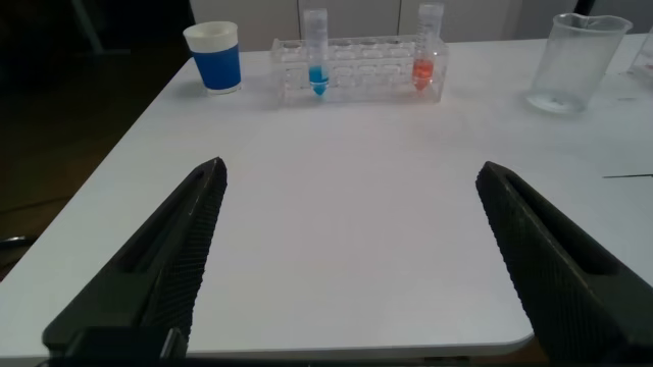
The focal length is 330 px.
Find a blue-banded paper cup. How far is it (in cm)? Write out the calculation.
Location: (211, 37)
Edge pixels: (210, 22), (214, 93)
Span in the image = sqrt((214 - 210)^2 + (93 - 22)^2) = 71 px
Physical span: about 10.5 cm
Depth = focal length * physical span / span in the image = 330 * 10.5 / 71 = 48.8 cm
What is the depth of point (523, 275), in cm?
8.9
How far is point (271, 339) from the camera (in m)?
0.222
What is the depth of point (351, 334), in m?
0.222
